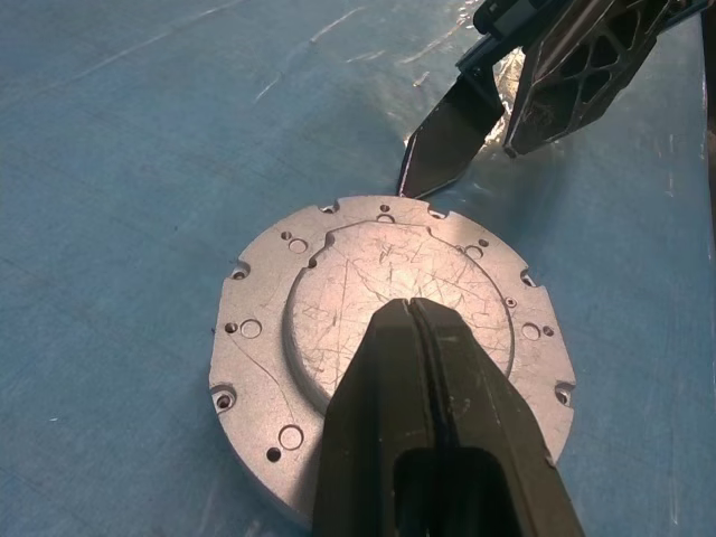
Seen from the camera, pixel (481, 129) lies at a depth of 19.7 centimetres.
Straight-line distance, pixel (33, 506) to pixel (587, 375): 17.6 centimetres.
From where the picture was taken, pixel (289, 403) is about 10.4 centimetres away.
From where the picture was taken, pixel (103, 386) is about 12.8 centimetres away.
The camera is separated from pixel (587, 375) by 16.0 centimetres.
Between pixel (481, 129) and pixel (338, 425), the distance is 17.0 centimetres.
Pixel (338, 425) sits 6.3 centimetres from the camera.
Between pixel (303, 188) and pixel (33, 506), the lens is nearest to pixel (33, 506).
